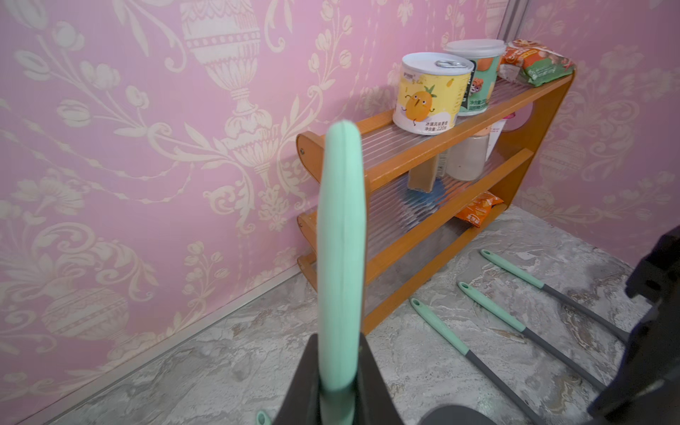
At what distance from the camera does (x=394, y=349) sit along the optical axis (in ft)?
1.247

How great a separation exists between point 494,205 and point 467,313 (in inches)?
11.08

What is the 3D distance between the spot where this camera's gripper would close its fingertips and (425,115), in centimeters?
24.1

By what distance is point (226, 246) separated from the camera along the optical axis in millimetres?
401

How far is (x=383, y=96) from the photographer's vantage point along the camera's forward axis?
1.428ft

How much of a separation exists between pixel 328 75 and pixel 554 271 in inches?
21.49

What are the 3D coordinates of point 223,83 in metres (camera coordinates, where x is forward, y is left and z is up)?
(0.286, 0.137, 0.141)

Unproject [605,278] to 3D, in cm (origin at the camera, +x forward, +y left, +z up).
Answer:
(45.3, -51.0, -12.4)

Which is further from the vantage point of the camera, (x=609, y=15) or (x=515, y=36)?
(x=515, y=36)

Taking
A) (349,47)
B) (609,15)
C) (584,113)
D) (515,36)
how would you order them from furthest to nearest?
(515,36), (584,113), (609,15), (349,47)

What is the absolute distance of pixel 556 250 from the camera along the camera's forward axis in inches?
19.91

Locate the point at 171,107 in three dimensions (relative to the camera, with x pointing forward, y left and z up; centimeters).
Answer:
(26.9, 18.8, 10.8)

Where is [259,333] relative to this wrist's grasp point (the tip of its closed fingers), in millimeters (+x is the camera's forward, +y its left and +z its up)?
(312, 133, -149)

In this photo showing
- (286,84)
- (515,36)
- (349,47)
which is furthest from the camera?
(515,36)

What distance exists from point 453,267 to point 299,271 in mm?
318

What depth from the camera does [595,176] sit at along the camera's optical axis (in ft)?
1.708

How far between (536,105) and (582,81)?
0.127 m

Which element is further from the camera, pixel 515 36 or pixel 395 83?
pixel 515 36

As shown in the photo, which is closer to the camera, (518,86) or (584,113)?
(518,86)

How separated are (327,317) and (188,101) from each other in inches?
12.11

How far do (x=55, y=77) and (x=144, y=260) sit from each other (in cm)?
21.7

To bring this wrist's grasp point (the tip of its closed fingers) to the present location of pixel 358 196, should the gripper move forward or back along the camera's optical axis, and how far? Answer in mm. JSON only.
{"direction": "back", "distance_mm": 37}

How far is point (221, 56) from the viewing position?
0.272m

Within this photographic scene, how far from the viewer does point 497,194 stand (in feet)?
1.920

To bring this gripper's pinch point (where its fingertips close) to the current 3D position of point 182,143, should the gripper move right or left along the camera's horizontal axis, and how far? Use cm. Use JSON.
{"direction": "left", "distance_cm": 19.1}

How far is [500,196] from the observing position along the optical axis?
582mm

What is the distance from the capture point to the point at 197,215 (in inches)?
13.65
